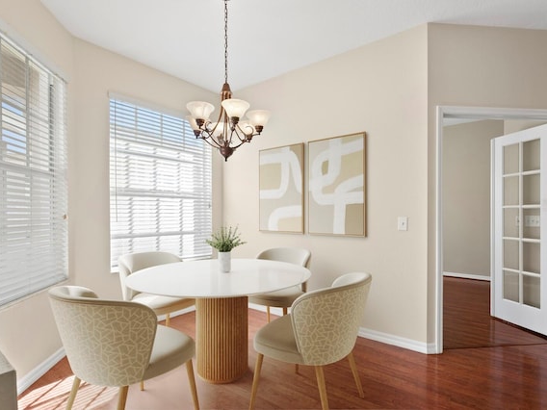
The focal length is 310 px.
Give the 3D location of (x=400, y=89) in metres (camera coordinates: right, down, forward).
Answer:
(1.12, -1.03, 2.72)

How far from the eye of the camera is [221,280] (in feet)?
6.47

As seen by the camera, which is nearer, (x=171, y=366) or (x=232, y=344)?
(x=171, y=366)

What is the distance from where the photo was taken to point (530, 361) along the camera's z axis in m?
2.44

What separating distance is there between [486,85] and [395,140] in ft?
2.83

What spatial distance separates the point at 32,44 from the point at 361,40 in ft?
8.68

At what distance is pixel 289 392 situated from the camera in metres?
2.03

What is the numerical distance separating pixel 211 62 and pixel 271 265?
221cm

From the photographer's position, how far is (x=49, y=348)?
237 cm

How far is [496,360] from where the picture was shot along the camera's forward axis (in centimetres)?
245

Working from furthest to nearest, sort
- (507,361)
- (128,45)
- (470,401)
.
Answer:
(128,45)
(507,361)
(470,401)

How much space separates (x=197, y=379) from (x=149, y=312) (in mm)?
1086

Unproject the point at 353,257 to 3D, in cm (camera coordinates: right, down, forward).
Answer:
(79, 51, 300)

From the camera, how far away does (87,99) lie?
2.82 m

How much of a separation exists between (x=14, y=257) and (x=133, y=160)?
1.46 metres

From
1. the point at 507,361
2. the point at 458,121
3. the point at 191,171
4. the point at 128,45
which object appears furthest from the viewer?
the point at 458,121

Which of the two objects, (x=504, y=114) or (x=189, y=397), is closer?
(x=189, y=397)

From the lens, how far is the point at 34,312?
2.19m

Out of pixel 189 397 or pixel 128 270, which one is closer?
pixel 189 397

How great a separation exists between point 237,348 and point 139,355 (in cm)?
91

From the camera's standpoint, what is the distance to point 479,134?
5.23 m

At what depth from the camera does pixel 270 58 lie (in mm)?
3139

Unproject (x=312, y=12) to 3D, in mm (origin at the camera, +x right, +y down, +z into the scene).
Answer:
(305, -1514, 2399)
